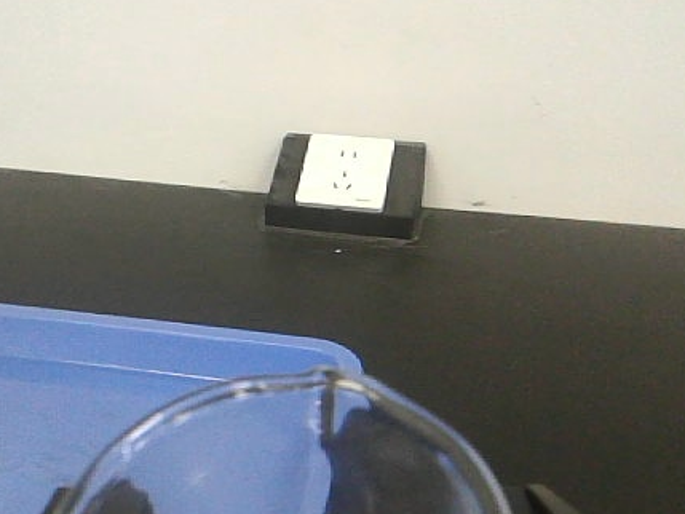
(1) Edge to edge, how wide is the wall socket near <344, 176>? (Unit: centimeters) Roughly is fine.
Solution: about 9cm
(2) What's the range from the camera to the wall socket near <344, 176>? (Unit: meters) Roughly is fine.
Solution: about 0.78m
